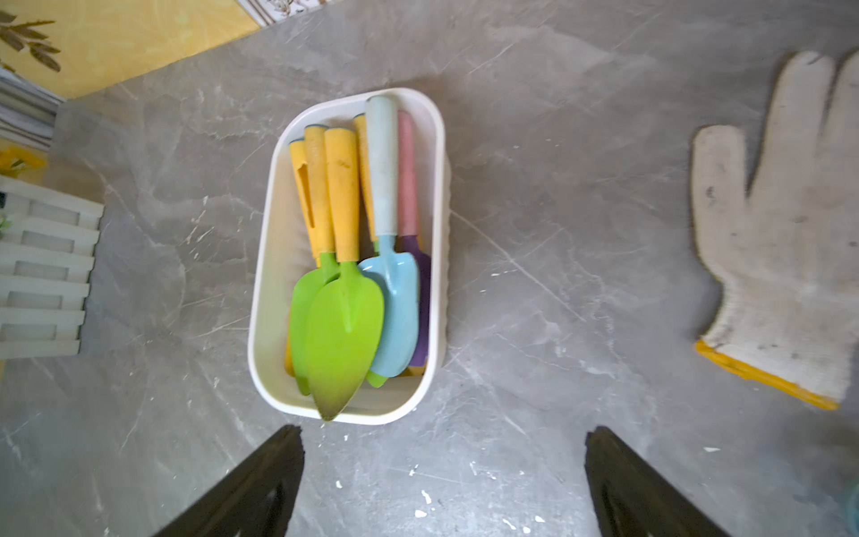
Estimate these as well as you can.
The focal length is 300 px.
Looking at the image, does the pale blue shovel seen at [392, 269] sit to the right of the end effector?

no

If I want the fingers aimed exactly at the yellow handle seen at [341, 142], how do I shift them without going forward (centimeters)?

left: 7.9; up: 6.5

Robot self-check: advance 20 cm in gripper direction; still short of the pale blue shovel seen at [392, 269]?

no

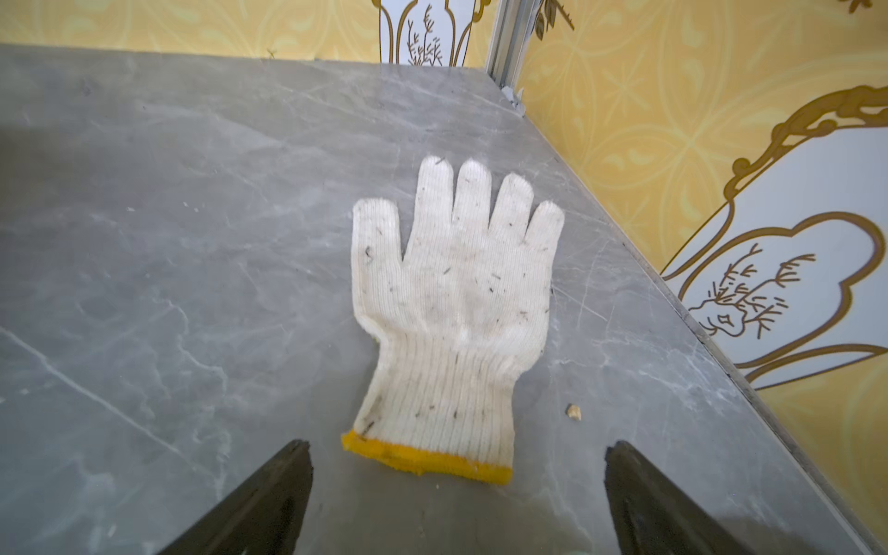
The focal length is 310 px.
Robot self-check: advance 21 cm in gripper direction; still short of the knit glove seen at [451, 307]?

no

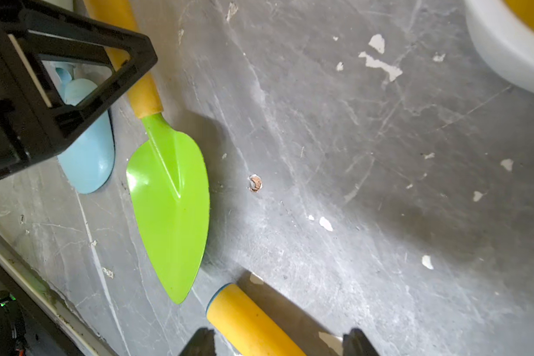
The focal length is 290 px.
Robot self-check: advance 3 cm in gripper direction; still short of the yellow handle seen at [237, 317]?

yes

